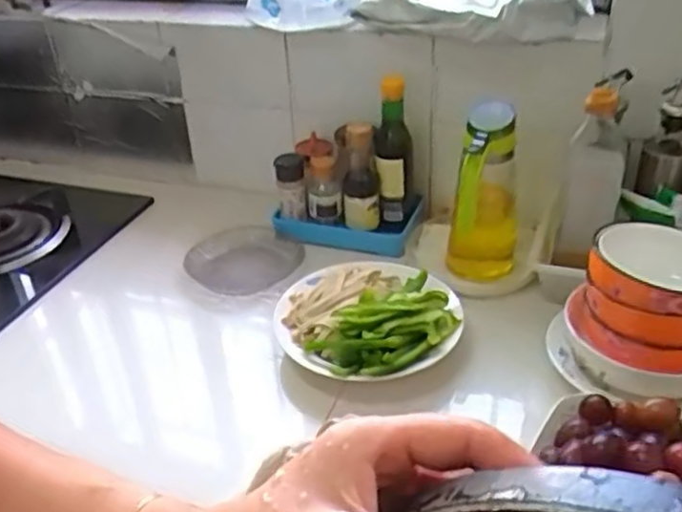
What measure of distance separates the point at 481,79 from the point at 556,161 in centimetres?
12.9

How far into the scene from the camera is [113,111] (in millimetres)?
1116

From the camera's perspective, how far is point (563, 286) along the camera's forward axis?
2.775 feet

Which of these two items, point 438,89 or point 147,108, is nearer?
point 438,89

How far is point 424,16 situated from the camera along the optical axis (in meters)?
0.835

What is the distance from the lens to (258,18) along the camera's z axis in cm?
95.5

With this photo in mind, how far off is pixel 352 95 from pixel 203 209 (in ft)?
1.059

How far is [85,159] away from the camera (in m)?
1.177

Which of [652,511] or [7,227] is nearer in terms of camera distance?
[652,511]

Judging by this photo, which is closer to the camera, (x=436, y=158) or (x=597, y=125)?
(x=597, y=125)

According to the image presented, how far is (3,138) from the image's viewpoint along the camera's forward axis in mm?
1289

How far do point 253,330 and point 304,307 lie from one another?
3.426ft

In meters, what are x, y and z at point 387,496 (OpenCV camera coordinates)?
(0.017, 0.087, 0.259)

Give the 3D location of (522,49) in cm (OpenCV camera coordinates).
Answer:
(20.3, -23.2, 80.8)

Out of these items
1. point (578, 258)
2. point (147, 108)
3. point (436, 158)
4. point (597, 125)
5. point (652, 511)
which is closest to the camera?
point (652, 511)

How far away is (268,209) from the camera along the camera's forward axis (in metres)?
1.095

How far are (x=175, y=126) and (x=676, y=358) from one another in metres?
0.770

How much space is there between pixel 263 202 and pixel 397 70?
31.1 centimetres

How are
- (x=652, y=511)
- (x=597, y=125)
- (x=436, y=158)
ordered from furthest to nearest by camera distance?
(x=436, y=158) → (x=597, y=125) → (x=652, y=511)

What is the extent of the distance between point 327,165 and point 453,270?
213 mm

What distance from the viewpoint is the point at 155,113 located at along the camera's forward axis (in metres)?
1.091

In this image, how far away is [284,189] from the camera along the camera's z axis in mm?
945

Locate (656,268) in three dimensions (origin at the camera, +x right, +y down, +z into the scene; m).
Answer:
(0.301, 0.012, 0.692)
